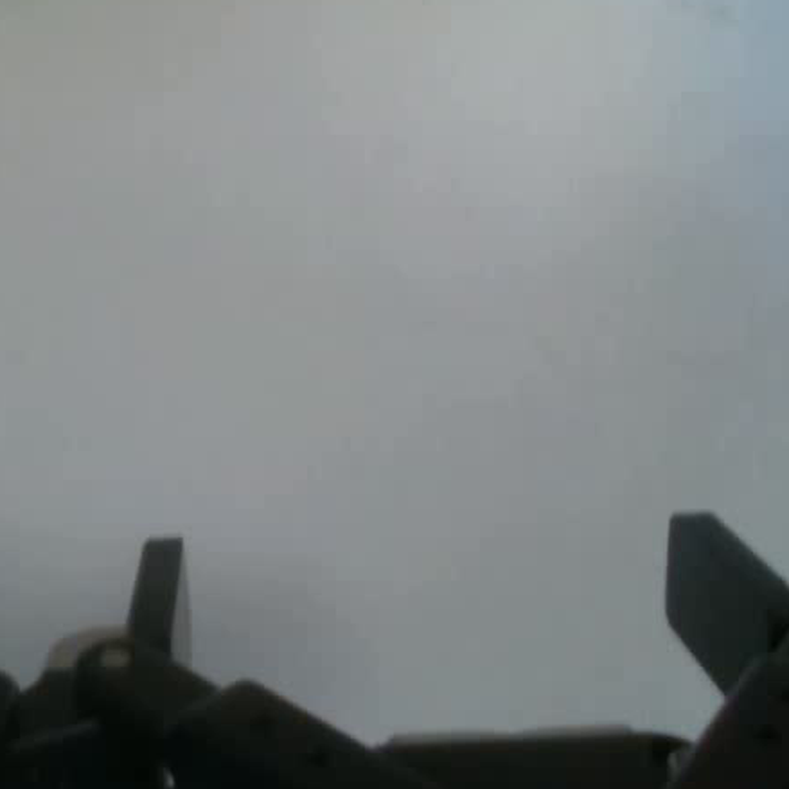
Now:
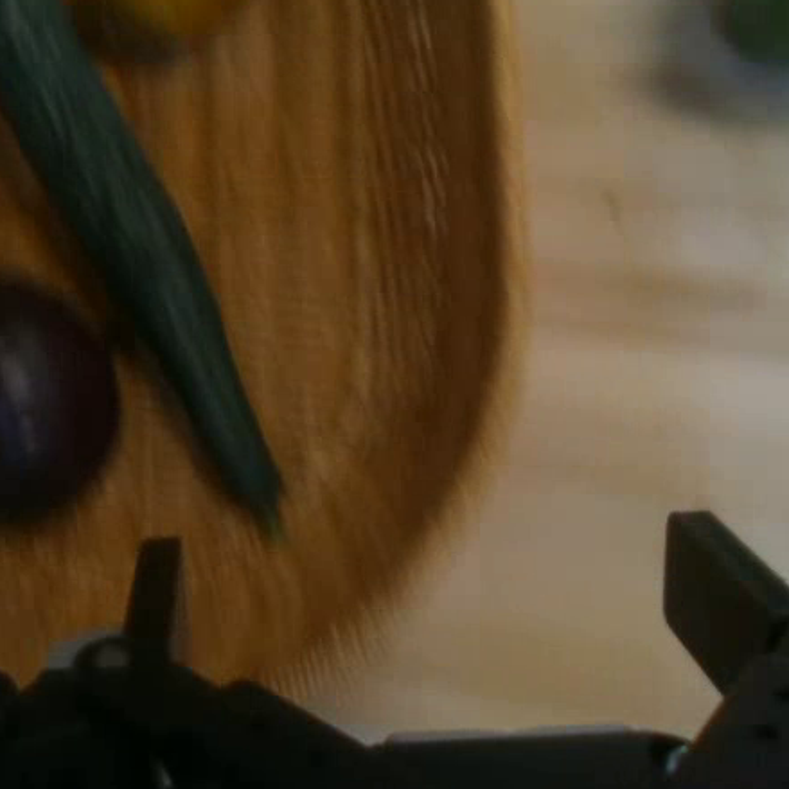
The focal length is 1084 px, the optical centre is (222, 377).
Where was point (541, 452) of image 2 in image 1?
out of view
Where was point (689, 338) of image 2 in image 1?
out of view
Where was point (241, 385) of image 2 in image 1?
out of view
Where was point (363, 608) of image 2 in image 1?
out of view
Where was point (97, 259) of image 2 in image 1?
out of view
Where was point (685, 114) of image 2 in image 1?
out of view
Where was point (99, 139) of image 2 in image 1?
out of view
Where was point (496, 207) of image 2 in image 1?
out of view
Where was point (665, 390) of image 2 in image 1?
out of view
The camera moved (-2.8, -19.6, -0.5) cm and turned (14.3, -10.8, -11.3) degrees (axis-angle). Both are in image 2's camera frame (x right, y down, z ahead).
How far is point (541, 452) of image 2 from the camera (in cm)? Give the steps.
In image 1: out of view, so can't triangulate
Depth ≈ 36.7 cm
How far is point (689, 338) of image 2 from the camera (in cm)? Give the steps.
In image 1: out of view, so can't triangulate
Depth ≈ 36.5 cm
